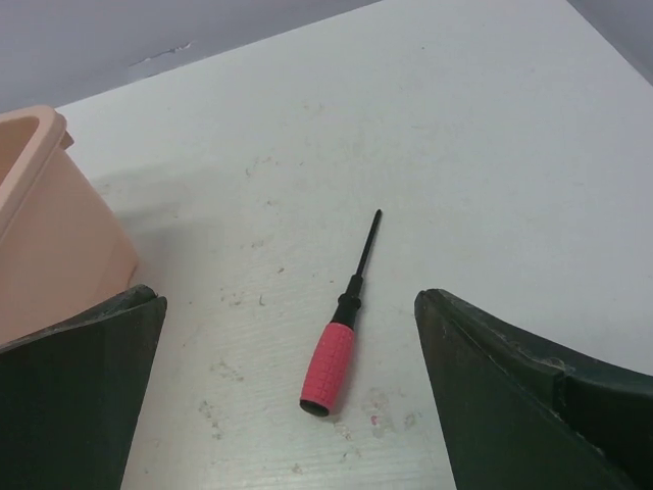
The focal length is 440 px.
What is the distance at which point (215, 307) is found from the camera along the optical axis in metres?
0.329

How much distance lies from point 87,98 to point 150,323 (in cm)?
57.1

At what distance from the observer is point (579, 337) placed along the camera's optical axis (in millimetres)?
259

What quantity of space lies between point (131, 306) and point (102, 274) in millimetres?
236

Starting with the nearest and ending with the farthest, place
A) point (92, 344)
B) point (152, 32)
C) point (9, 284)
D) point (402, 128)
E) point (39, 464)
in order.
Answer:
1. point (39, 464)
2. point (92, 344)
3. point (9, 284)
4. point (402, 128)
5. point (152, 32)

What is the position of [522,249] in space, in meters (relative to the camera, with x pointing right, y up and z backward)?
(0.129, -0.003, -0.299)

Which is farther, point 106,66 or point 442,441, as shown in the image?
point 106,66

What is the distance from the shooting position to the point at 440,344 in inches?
5.08

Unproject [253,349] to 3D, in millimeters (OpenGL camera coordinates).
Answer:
(-50, -72, -301)

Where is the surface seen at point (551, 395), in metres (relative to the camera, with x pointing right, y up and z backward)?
(0.037, -0.025, -0.075)

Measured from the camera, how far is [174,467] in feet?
0.871

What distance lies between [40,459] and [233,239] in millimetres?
294

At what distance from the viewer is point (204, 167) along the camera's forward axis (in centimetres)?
43.0

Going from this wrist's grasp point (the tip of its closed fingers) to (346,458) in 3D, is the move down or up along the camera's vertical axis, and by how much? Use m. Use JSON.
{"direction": "down", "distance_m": 0.101}

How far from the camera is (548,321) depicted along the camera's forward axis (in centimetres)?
26.8

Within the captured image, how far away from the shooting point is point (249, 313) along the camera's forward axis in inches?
12.57

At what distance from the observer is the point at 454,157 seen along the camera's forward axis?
36.1 centimetres

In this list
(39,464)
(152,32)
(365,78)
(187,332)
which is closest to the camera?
(39,464)

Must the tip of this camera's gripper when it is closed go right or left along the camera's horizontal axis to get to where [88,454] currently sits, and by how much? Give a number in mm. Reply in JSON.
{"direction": "left", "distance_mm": 40}

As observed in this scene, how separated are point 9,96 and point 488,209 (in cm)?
67.4

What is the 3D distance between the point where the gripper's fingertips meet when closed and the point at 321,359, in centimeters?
12.6

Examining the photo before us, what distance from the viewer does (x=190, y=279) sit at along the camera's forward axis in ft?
1.150

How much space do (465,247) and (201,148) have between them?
0.283 m

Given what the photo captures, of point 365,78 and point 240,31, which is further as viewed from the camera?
point 240,31

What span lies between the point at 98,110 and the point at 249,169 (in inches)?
11.24

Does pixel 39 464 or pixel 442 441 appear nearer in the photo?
pixel 39 464

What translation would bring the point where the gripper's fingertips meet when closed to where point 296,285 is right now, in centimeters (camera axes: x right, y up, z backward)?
(-0.9, -1.1, -17.6)
